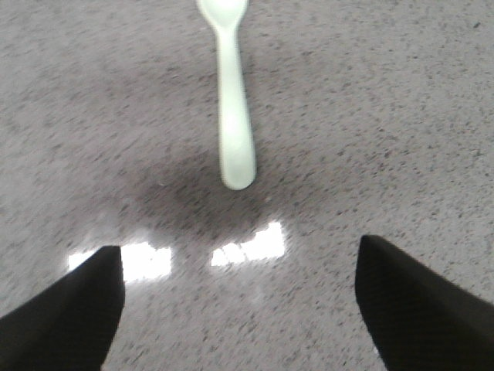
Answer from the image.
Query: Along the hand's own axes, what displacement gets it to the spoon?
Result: left by 0.7 centimeters, then up by 7.3 centimeters, then forward by 17.1 centimeters
